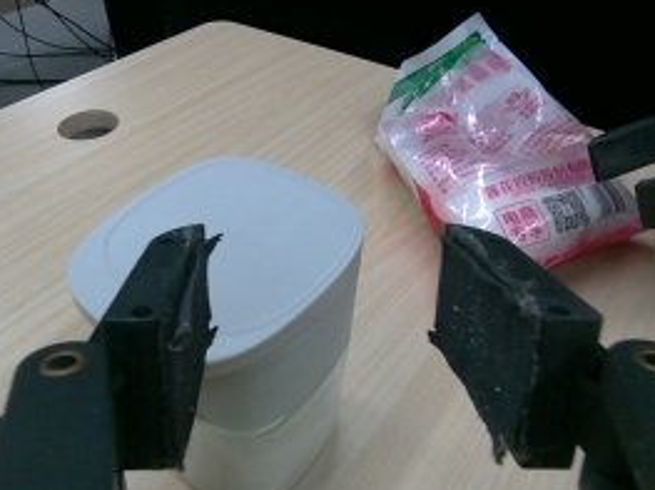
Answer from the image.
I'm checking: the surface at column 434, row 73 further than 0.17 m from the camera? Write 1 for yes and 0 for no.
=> 1
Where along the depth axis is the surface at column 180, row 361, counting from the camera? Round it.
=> 0.08 m
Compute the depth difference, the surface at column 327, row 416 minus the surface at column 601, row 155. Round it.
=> -0.07 m
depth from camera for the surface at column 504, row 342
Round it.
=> 0.08 m
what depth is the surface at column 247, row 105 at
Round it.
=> 0.46 m
